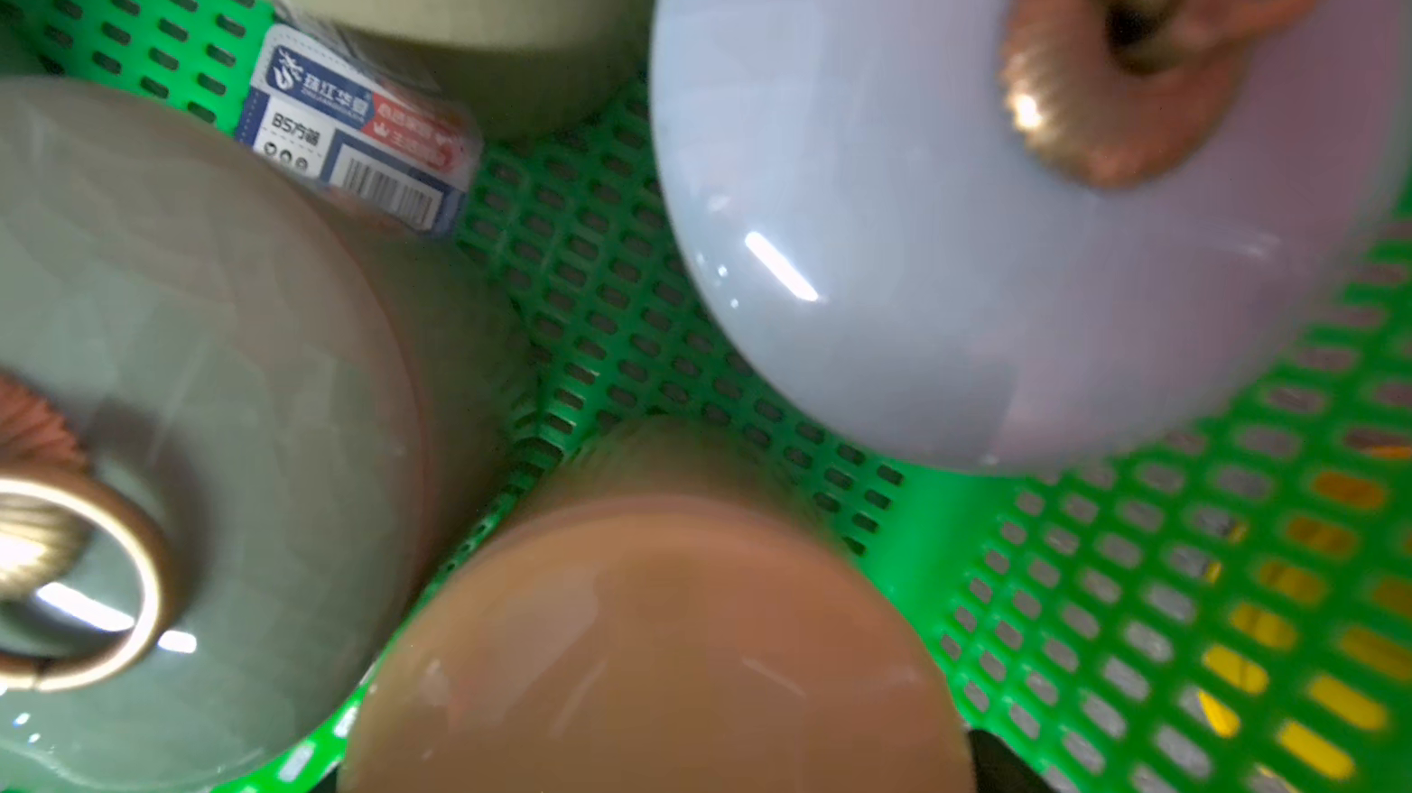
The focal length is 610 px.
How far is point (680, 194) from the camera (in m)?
0.066
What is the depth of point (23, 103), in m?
0.063
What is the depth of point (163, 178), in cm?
6.3
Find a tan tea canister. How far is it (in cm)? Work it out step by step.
Pixel: (655, 693)
Endpoints: (367, 701), (952, 701)
Apparent span = 952 - 367 = 585 px
Actual span: about 6.8 cm
Depth = focal length * actual span / apparent span = 610 * 6.8 / 585 = 7.1 cm
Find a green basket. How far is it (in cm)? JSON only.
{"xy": [1219, 601], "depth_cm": 9.8}
